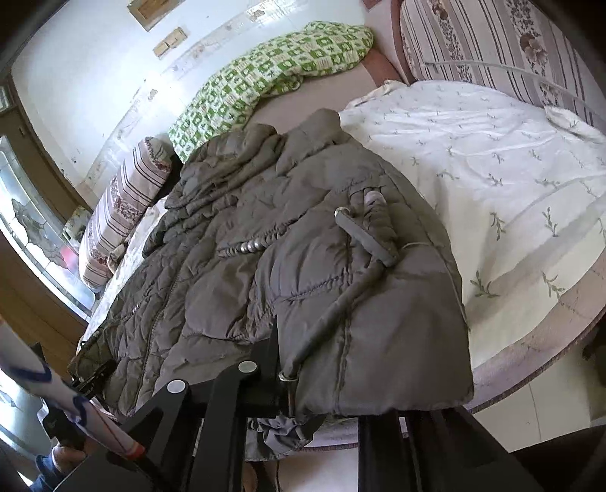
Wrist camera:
the depth at the bed at x=492, y=181 (cm)?
Answer: 14.0
Estimate the distance between the camera and point x=221, y=152. [cm]
Answer: 42.2
The bed at x=492, y=181 to point x=393, y=194, how far (cm)?
Answer: 10.7
Let me check the distance from point x=485, y=303 to point x=221, y=152. [cm]
Answer: 48.6
